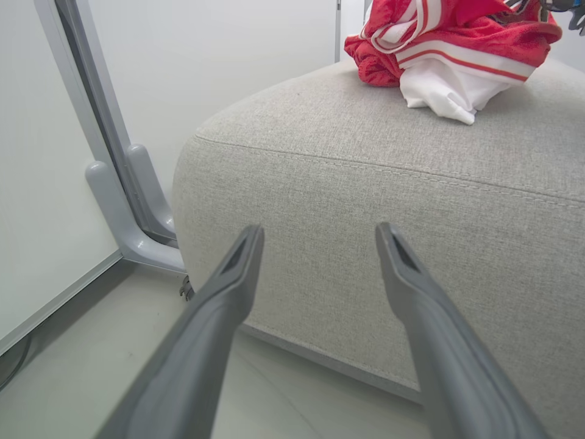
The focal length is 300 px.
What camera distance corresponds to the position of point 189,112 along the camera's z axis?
2.180 ft

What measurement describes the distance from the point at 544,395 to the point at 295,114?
32.4cm

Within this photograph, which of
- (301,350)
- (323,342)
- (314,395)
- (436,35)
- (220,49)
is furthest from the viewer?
(220,49)

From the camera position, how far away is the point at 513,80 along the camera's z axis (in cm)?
20.6

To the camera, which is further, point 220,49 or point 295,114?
point 220,49

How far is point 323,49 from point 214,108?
72.2 centimetres

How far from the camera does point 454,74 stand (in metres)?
0.227

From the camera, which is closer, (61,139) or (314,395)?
(314,395)

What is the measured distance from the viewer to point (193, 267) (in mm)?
376

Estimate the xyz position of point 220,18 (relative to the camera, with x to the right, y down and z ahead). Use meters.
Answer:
(-0.162, -0.454, 0.673)

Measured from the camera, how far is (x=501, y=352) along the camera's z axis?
0.708 ft

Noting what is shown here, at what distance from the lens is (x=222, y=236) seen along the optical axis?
1.028ft

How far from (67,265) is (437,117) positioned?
0.568m

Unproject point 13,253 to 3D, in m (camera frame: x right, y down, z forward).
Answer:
(-0.376, 0.046, 0.434)

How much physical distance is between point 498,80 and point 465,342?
236 mm

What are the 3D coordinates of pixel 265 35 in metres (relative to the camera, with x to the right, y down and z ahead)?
(-0.076, -0.523, 0.839)

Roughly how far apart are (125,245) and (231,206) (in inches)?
15.14

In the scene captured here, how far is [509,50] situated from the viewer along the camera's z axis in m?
0.192

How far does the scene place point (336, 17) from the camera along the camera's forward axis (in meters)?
1.254

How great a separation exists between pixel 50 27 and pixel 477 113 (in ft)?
1.778

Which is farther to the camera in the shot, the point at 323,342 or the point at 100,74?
the point at 100,74

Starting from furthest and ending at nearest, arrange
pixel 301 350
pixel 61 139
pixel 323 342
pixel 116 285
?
pixel 116 285
pixel 61 139
pixel 301 350
pixel 323 342

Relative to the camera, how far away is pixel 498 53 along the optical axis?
0.197 meters
